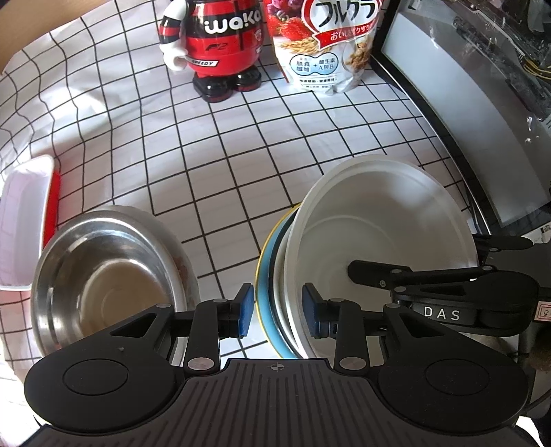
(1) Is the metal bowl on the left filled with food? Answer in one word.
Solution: No
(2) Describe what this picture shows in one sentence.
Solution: A black gripper is at a large white bowl beside a shiny metal bowl on a white cloth with a dark grid pattern, with a red figure and a colorful food bag at the top.
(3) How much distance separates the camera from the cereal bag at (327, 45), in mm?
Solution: 244 millimeters
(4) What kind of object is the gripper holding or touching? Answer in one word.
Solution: Bowl
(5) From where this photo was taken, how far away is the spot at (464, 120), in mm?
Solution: 245 millimeters
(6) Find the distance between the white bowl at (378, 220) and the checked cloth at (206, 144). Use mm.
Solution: 211 millimeters
